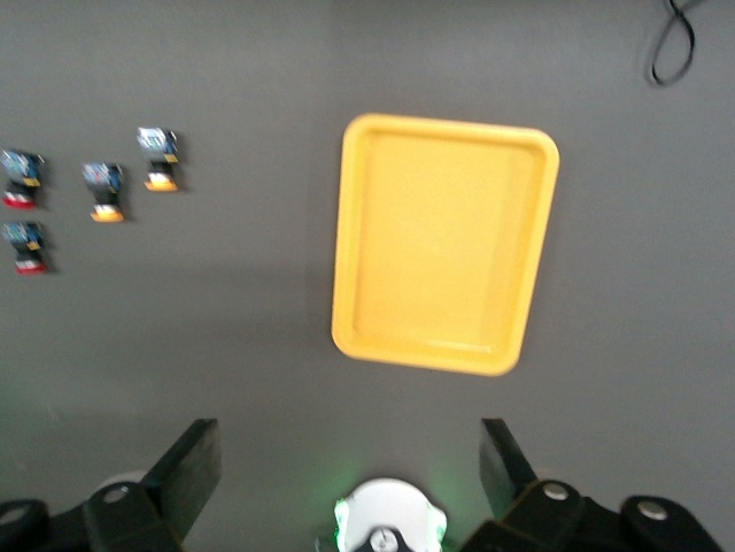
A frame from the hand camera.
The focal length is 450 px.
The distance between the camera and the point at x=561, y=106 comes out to 55 cm.
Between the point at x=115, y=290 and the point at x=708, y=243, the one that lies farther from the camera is the point at x=115, y=290.
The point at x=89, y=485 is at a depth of 83 cm.
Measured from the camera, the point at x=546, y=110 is 55 cm away.
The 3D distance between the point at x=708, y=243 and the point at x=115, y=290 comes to 86 cm.
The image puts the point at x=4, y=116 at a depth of 63 cm.
